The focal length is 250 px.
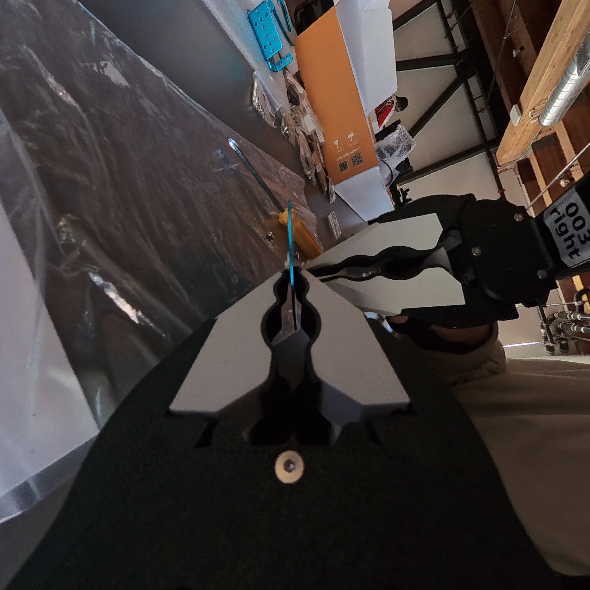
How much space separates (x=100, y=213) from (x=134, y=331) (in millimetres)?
49

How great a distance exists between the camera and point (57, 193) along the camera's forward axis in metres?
0.088

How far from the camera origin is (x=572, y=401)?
0.762ft

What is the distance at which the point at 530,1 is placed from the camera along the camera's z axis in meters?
3.735

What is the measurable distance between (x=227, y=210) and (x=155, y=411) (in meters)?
0.140

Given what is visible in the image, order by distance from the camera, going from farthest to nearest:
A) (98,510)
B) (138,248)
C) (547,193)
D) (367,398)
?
(547,193), (138,248), (367,398), (98,510)

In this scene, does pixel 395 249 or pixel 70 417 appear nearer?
pixel 70 417

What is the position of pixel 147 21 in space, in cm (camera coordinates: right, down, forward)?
(-8.7, -16.1, 14.6)

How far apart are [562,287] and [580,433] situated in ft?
21.154

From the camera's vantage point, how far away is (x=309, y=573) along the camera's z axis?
1.48 inches

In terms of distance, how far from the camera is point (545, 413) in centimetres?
23.4

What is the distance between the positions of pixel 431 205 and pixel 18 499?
22.3cm

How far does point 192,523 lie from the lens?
43 mm

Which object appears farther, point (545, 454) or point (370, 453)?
point (545, 454)

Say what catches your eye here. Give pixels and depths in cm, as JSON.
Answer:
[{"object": "round blue metal disc", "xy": [289, 230], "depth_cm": 13.4}, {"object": "blue bracket", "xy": [268, 35], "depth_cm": 28.0}, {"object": "orange box", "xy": [332, 96], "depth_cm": 43.1}]

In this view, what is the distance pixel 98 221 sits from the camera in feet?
0.321

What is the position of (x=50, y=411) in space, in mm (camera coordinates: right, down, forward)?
(-73, 35, 74)

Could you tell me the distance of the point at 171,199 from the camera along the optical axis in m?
0.132
